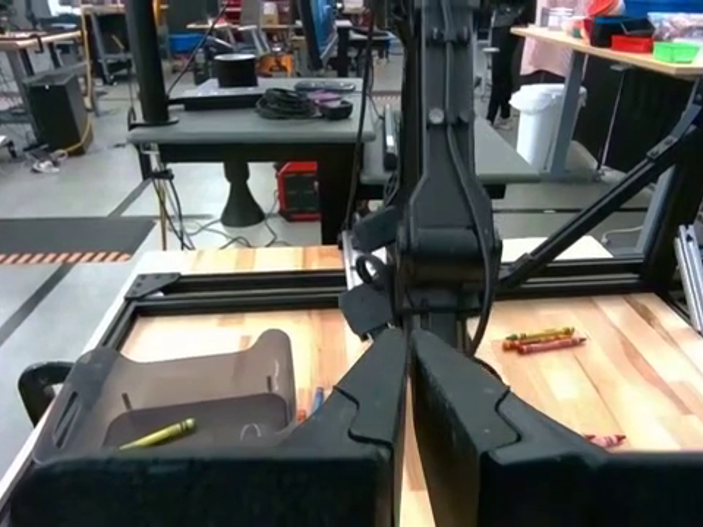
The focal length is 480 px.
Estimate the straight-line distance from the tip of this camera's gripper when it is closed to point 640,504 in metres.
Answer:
0.074

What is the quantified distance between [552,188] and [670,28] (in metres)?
1.459

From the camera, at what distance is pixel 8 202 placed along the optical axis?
10.116 feet

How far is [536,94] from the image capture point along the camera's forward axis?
3.161m

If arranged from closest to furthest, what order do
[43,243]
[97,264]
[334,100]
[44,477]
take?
[44,477] → [334,100] → [97,264] → [43,243]

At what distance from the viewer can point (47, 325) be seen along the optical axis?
1995mm

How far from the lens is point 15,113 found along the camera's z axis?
4.124m

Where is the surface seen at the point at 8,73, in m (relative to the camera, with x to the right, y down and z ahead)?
(-3.158, -1.745, 4.439)

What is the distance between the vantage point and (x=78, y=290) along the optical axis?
222.0 cm

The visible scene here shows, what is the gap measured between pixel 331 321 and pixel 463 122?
33.6 centimetres

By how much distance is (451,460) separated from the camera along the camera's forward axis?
72 mm

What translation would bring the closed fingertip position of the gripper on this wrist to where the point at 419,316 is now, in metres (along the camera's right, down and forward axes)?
(0.043, 0.024, 0.282)

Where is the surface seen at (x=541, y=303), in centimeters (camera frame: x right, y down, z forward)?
(26.3, 5.6, 64.7)

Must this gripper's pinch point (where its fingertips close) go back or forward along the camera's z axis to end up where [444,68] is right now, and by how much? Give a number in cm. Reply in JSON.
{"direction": "forward", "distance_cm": 25.5}

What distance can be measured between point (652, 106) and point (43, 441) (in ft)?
11.080

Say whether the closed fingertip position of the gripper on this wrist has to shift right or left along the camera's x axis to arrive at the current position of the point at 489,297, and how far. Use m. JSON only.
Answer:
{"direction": "right", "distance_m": 0.096}

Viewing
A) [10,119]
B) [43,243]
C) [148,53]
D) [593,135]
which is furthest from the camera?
[10,119]

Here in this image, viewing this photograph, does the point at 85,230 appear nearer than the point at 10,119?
Yes

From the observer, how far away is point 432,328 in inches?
15.14

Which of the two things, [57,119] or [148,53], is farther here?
[57,119]

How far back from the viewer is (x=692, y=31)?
71.93 inches

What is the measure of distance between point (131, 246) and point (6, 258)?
608 mm

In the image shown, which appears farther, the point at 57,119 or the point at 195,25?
the point at 195,25

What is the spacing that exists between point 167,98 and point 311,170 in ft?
5.809

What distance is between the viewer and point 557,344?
0.569 metres

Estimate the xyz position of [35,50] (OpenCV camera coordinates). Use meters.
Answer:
(-2.578, -1.742, 3.938)

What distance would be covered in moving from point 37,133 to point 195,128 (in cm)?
355.2
